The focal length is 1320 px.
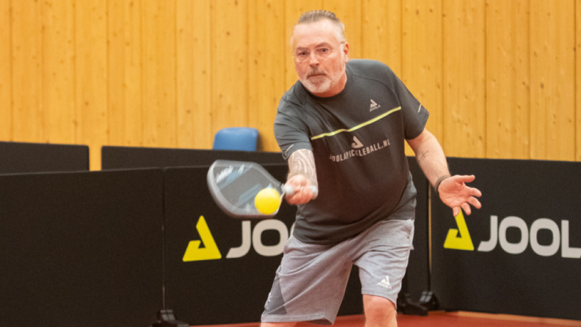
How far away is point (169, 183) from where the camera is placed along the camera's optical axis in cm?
1048

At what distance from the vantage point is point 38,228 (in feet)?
30.8

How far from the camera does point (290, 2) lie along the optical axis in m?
17.3

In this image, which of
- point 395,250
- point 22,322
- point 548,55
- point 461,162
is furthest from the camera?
point 548,55

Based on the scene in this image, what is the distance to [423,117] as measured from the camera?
6.79 metres

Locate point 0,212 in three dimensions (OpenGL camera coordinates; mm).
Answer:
(-1997, -340, -9102)

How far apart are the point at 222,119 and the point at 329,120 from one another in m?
11.5

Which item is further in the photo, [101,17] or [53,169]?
[101,17]

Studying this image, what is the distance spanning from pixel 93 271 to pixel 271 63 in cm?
807

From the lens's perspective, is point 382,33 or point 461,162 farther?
point 382,33

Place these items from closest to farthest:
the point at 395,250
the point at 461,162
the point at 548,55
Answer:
the point at 395,250 < the point at 461,162 < the point at 548,55

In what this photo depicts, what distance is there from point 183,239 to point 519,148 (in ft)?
20.6

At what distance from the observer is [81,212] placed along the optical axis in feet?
31.9

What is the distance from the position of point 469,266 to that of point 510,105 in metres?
4.82

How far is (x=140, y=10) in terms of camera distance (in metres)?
17.9

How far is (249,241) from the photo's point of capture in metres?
10.8

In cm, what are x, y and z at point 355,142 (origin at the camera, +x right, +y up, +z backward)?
(31, 10, -630)

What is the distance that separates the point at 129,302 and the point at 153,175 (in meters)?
1.01

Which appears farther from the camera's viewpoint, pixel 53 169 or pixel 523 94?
pixel 523 94

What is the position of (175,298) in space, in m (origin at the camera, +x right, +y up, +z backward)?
(-0.91, -1.07, -10.48)

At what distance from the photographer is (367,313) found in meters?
6.21

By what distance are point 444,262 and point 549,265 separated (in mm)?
1176

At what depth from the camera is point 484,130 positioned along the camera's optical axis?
1586cm
